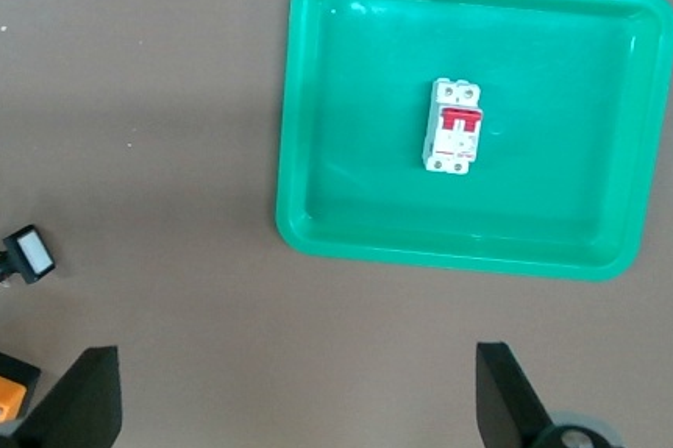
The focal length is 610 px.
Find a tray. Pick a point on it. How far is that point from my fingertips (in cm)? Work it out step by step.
Where the fingertips would meet: at (298, 355), depth ≈ 16.4 cm
Tray: at (569, 61), depth ≈ 54.5 cm
Ahead = object depth - fingertip depth = 54.5 - 16.4 = 38.1 cm
Right of the fingertips ≈ 22.0 cm
Down from the fingertips ≈ -12.6 cm
Total distance = √(ahead² + right² + down²) = √(38.1² + 22.0² + (-12.6)²) = 45.8 cm
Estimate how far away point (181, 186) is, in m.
0.581
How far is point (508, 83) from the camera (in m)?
0.551
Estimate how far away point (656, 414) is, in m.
0.603
